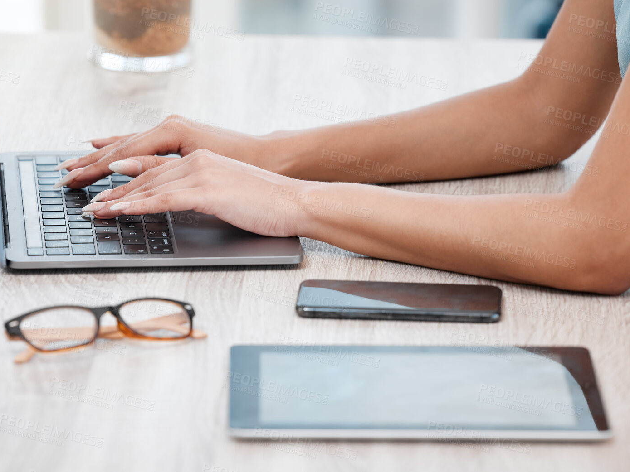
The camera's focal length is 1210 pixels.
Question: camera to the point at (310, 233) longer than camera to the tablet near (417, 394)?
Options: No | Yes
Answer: Yes

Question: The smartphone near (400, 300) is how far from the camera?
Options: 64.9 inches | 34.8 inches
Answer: 34.8 inches

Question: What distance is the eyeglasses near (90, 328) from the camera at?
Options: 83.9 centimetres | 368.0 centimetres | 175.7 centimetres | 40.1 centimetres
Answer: 83.9 centimetres

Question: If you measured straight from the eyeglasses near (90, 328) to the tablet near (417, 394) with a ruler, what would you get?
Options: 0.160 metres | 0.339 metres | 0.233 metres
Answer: 0.233 metres

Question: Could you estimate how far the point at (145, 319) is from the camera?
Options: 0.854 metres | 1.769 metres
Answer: 0.854 metres

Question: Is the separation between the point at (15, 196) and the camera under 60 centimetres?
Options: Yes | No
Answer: No

